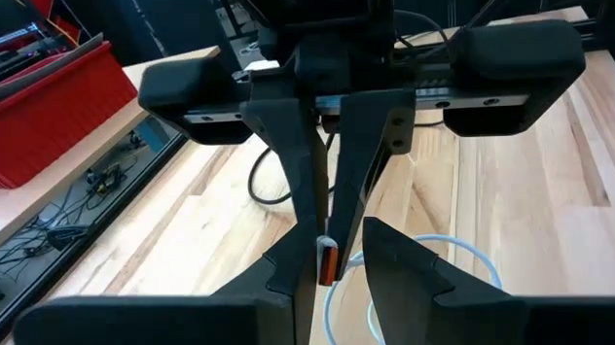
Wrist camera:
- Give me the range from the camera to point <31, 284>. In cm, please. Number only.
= 44.8
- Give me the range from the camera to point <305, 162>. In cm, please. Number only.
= 13.9
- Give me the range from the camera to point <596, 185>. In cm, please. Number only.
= 31.2
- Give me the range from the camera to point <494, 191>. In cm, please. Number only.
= 34.5
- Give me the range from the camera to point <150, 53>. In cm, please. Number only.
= 340.7
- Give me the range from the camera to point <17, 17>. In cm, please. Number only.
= 229.3
